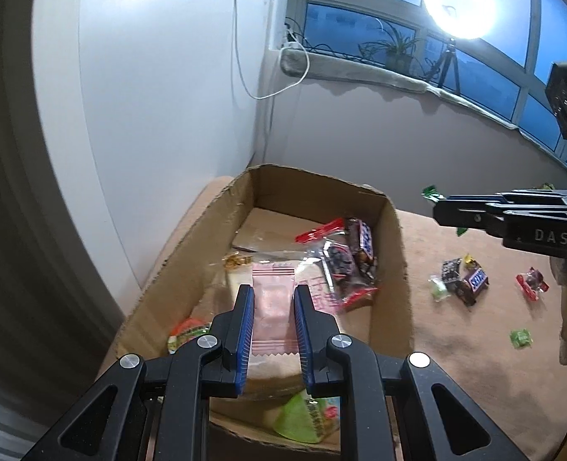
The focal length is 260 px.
Input: Need the closer of the open cardboard box near (398, 241) and the pink sachet near (273, 312) to the camera. Use a full sentence.
Output: Between the open cardboard box near (398, 241) and the pink sachet near (273, 312), the one that comes first in depth is the pink sachet.
Input: Depth to the small round green-and-orange sweet near (189, 331), please. In cm, please. Use a full sentence.
Output: The small round green-and-orange sweet near (189, 331) appears at a camera distance of 17cm.
Input: Please identify which of the green-and-white pouch near (308, 417) and the table near (467, 346) is nearest the camera. Use a full sentence.
Output: Comparing the green-and-white pouch near (308, 417) with the table near (467, 346), the nearer to the camera is the green-and-white pouch.
Input: How far off is point (225, 239) from whoever took this picture? In cm, please. Use a full sentence.
Output: Point (225, 239) has a depth from the camera of 25cm.
Input: From the camera, how far is the brown chocolate bar near (363, 248)? In cm, please. Use a full sentence.
Output: The picture puts the brown chocolate bar near (363, 248) at a depth of 25cm.
Input: How far is point (100, 320) from where the picture was taken? In cm, please. Use a full sentence.
Output: Point (100, 320) lies at roughly 21cm from the camera.
